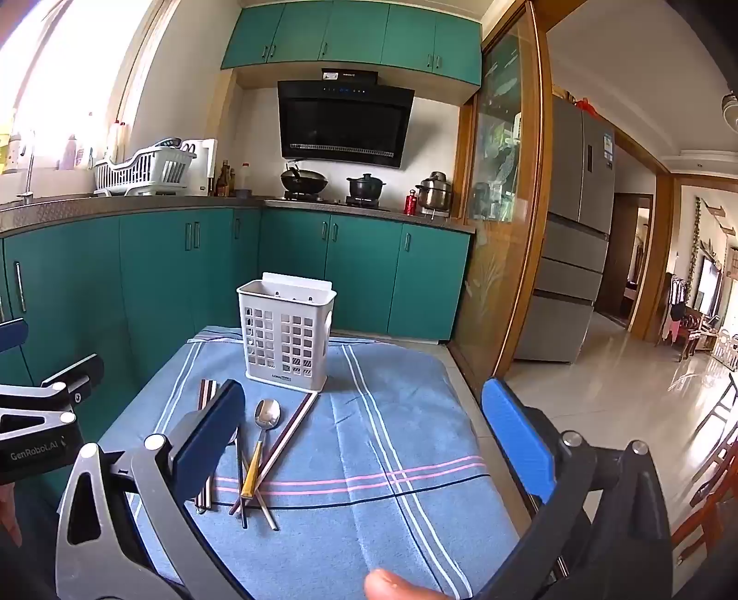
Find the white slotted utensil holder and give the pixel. 286,335
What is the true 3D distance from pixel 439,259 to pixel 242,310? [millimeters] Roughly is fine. 1418
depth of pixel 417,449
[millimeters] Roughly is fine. 344
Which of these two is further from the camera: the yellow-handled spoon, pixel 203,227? pixel 203,227
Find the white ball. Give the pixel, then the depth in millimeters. no white ball in this image
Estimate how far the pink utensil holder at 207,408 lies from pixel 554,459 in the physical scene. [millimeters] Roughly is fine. pink utensil holder not visible
